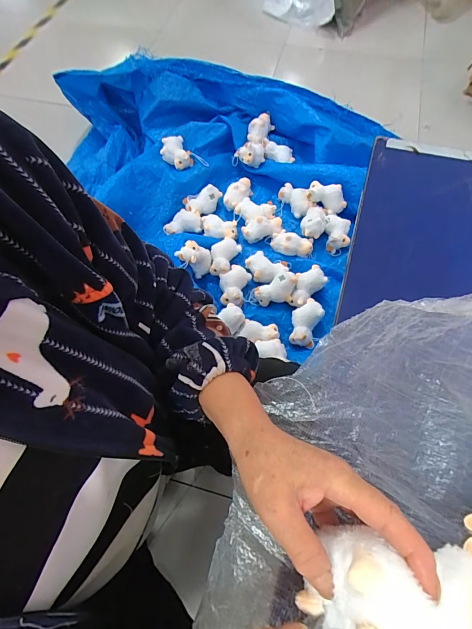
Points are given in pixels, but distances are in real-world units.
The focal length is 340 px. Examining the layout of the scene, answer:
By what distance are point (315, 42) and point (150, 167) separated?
3.059 ft

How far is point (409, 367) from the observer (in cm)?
31.3

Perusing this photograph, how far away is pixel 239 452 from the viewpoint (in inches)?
9.68

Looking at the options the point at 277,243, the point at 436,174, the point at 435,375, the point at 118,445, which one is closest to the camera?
the point at 118,445

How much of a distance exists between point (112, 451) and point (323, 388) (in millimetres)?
186

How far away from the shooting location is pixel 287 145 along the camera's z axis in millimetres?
1121

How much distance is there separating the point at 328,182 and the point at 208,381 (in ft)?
2.97

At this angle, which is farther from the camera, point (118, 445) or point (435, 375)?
point (435, 375)

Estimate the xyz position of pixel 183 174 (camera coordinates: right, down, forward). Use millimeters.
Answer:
(-161, -433, 1036)

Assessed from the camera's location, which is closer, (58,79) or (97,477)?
(97,477)

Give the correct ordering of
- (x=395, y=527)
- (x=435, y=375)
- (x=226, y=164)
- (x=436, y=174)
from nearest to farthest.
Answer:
(x=395, y=527) < (x=435, y=375) < (x=436, y=174) < (x=226, y=164)

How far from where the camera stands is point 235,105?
1.10 metres

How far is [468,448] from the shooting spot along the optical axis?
28.2cm

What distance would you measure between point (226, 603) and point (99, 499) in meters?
0.13

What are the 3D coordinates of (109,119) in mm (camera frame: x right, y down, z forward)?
(-408, -626, 1081)

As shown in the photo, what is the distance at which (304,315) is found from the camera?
87.1cm

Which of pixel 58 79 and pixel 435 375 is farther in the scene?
pixel 58 79

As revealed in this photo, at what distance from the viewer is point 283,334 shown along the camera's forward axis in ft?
2.98

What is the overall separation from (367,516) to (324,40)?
169.2 centimetres

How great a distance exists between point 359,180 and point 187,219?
52.1 cm

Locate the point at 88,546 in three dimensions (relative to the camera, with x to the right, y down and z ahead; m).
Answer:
(-0.112, 0.176, 0.254)

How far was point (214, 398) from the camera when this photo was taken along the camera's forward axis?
27.8 cm

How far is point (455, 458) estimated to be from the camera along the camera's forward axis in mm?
278
